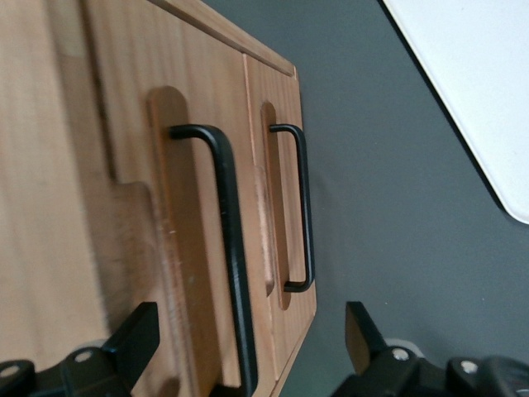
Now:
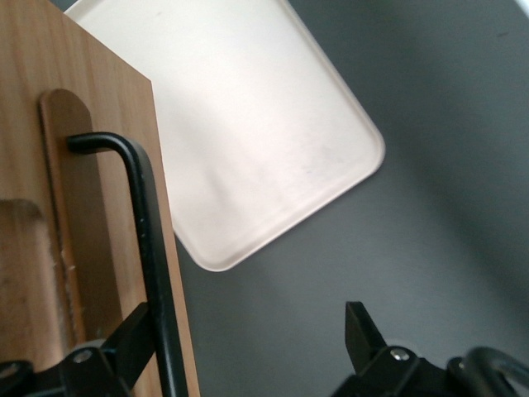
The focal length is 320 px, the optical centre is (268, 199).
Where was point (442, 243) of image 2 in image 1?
out of view
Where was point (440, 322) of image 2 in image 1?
out of view
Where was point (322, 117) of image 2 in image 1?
out of view
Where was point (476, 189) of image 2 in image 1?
out of view
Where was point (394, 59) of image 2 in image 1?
out of view
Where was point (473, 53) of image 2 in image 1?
out of view
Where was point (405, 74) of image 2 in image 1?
out of view
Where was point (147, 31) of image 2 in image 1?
out of view
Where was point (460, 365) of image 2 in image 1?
on the gripper
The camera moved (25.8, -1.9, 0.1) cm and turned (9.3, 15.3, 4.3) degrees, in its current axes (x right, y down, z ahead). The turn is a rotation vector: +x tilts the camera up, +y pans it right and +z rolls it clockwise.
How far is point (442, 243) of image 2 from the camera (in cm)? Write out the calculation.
In image 1: out of view, so can't triangulate
Depth ≈ 38.0 cm
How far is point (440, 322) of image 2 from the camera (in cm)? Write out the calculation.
In image 1: out of view, so can't triangulate
Depth ≈ 38.5 cm
